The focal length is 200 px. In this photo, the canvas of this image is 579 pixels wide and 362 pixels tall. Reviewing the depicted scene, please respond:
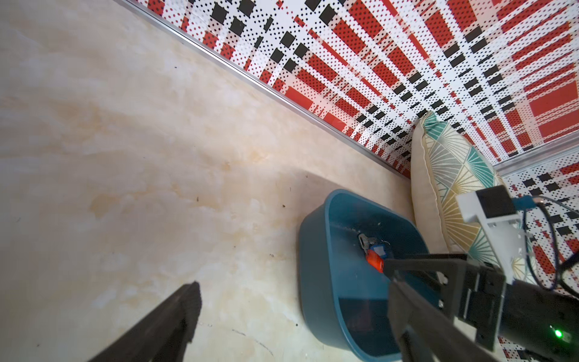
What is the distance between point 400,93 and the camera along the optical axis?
46.1 cm

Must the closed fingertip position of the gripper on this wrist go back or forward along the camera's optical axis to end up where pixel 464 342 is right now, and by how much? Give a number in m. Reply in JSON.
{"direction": "back", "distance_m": 0.035}

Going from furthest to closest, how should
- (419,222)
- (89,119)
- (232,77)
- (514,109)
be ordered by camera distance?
(514,109) → (419,222) → (232,77) → (89,119)

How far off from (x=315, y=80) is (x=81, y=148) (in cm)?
38.3

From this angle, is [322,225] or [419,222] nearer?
[322,225]

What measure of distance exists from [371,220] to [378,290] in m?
0.103

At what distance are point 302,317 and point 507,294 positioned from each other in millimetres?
203

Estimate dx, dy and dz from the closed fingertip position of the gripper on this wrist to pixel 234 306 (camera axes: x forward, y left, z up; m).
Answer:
(0.093, 0.054, -0.060)

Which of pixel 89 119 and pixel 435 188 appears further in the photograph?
pixel 435 188

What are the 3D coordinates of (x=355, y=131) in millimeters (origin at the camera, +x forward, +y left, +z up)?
(549, -170, 119)

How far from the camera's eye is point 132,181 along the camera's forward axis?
7.15 inches

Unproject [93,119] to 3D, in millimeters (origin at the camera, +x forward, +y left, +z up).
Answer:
(183, 180, 50)

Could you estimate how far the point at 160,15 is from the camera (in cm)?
31.0

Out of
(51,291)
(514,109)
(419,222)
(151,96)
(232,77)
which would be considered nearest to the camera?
(51,291)

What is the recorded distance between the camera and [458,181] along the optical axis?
16.49 inches

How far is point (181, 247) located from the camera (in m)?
0.183

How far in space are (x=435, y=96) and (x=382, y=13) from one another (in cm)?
24.2

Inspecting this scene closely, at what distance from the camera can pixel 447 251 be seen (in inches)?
14.48

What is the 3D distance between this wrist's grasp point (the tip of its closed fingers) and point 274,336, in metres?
0.142

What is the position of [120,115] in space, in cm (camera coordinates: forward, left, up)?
(19.9, 16.8, 5.8)

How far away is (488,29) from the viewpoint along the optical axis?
0.352 meters

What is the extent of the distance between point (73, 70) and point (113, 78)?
0.028m

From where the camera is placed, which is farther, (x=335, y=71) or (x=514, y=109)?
(x=514, y=109)

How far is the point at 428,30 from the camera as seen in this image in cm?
35.4

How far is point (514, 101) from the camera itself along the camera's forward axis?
1.562 feet

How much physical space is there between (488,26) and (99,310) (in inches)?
24.05

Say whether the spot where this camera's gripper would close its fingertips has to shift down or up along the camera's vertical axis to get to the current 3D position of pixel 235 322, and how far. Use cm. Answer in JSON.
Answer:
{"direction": "down", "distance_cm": 7.1}
